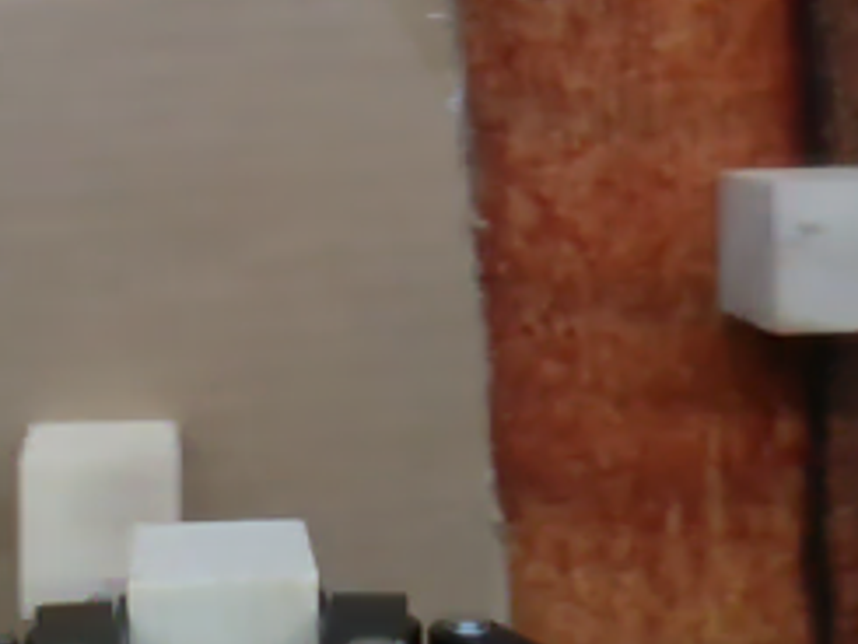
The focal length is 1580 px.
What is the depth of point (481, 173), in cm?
33.1
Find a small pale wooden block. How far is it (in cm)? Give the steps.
Location: (103, 467)
Edges: (19, 518), (180, 518)
Span in the image = 180 - 19 = 161 px
Real span ≈ 3.0 cm
Depth = focal length * real span / span in the image = 1580 * 3.0 / 161 = 29.4 cm
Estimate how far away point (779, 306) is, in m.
0.308
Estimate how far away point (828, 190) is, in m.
0.306
